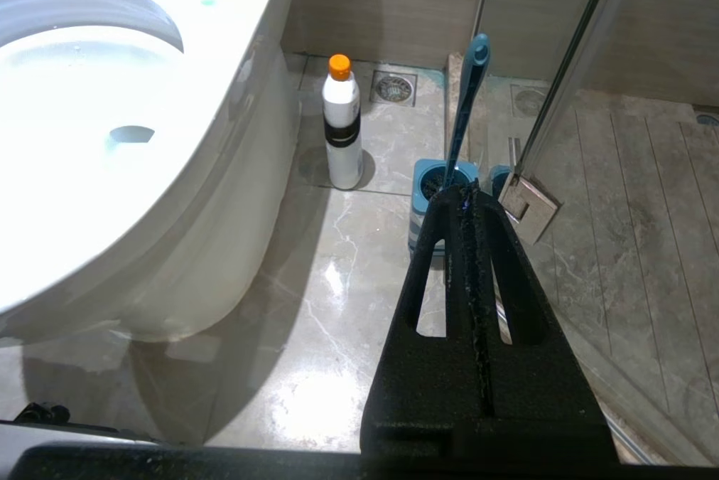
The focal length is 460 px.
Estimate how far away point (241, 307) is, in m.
0.781
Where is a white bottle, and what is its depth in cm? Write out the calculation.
Pixel: (342, 89)
Edges: (325, 123), (359, 121)
Apparent size = √((359 - 325)² + (123 - 121)²) = 34 px
Actual size ≈ 5.8 cm
Distance = focal length × actual size / apparent size = 460 × 5.8 / 34 = 78.5 cm
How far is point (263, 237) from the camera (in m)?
0.849
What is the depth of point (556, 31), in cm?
42.5
